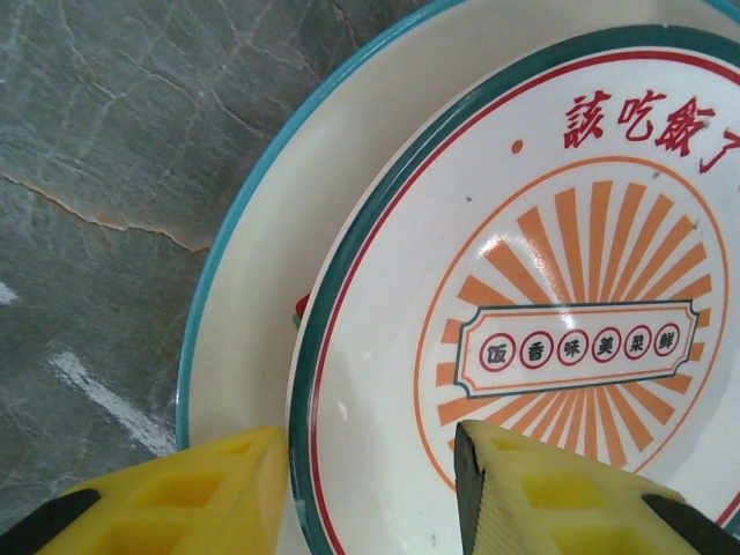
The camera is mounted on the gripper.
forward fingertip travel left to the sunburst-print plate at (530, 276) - 1.6 in
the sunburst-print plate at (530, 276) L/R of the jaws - Right
